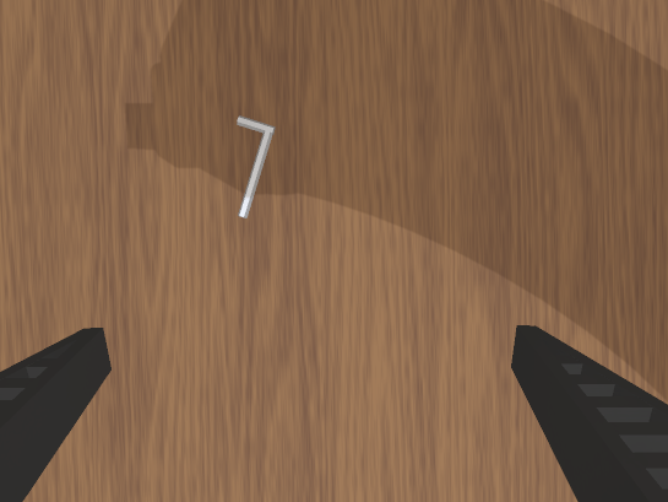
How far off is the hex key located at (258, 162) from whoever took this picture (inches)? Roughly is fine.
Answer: 11
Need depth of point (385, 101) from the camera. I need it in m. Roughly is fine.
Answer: 0.28
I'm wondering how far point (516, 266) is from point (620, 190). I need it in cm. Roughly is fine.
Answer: 7
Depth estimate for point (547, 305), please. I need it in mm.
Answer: 285
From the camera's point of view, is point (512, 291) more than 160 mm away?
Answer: Yep
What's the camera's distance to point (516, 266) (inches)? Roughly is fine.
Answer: 11
